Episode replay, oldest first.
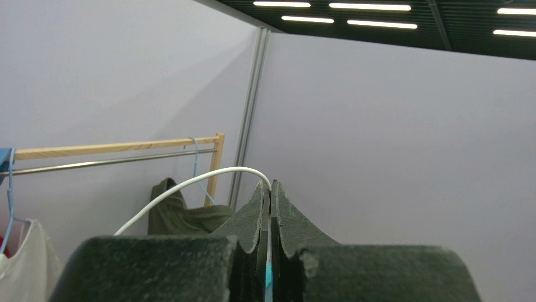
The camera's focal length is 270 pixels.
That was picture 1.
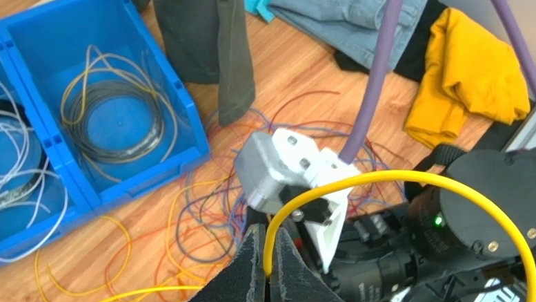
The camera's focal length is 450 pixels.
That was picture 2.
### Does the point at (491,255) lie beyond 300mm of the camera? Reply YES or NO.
NO

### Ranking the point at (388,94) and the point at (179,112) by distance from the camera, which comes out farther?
the point at (388,94)

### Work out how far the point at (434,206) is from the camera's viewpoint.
228mm

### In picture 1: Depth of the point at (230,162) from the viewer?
1057mm

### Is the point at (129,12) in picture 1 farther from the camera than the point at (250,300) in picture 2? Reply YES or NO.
YES

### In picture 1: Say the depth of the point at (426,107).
710mm

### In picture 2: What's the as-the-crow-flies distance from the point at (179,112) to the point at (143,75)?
110mm

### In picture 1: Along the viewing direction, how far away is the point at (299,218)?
91mm

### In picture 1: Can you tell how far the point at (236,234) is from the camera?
77mm

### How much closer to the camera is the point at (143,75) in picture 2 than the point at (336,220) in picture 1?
252mm

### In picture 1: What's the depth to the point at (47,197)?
606mm

